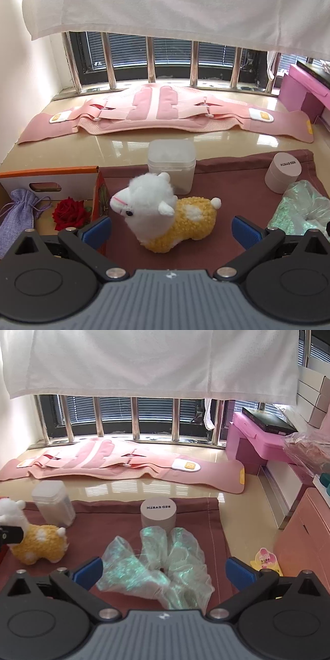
How long would a straight line from the cardboard box at pixel (46, 178) to the plush alpaca at pixel (168, 216) be, in cm?
20.9

Distance between pixel (63, 204) and pixel (193, 120) please
Answer in cm.
32.4

please estimate depth for the cardboard box at pixel (46, 178)
Answer in cm.
25.3

Say which is more distant from the camera: the plush alpaca at pixel (168, 216) or pixel (193, 120).
pixel (193, 120)

Can you tell me which is farther away, pixel (63, 204) or pixel (212, 296)?
pixel (63, 204)

From where this photo was taken, how far away is pixel (122, 142), in cm?
39.5

